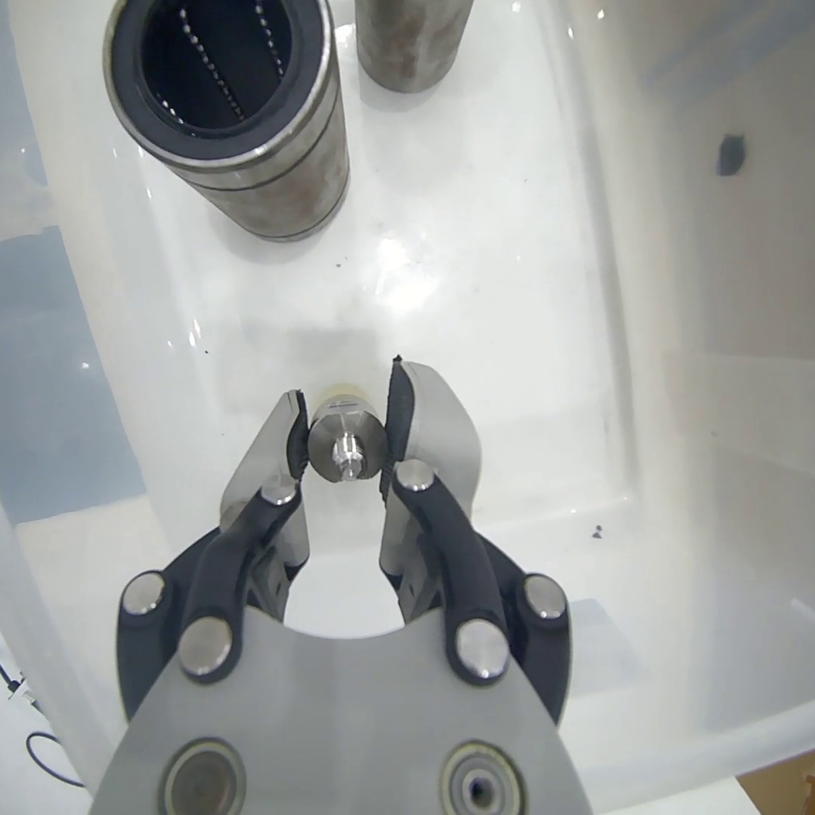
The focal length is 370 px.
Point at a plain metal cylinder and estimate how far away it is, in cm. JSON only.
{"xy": [411, 38], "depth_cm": 10.8}
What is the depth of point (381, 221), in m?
0.146
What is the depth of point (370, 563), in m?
0.172
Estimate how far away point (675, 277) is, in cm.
13.9
